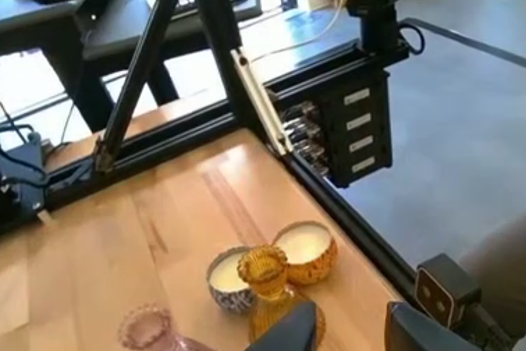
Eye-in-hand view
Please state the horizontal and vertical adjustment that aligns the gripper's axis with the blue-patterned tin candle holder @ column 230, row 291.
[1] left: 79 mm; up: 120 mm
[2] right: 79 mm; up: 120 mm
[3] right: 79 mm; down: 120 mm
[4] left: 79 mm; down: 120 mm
[4]
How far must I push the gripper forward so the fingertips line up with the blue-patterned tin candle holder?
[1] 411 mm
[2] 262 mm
[2]
